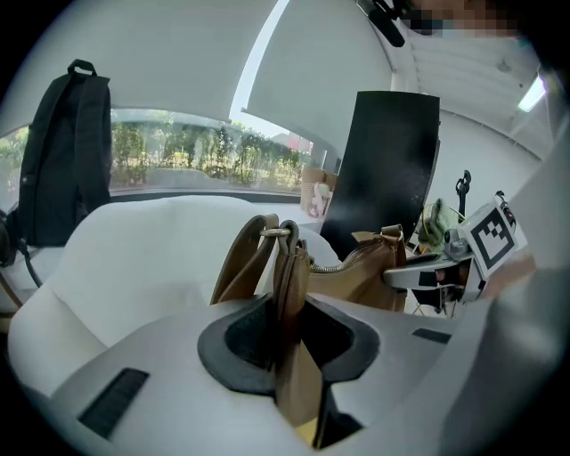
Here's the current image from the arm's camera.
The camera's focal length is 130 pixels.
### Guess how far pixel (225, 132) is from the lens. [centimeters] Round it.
52 cm

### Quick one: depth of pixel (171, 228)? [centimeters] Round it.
18 cm

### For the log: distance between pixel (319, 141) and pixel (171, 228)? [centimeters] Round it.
85 cm

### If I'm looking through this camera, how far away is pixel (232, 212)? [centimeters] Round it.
27 cm

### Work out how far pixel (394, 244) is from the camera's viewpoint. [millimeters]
167 mm

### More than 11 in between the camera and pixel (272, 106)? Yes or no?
yes

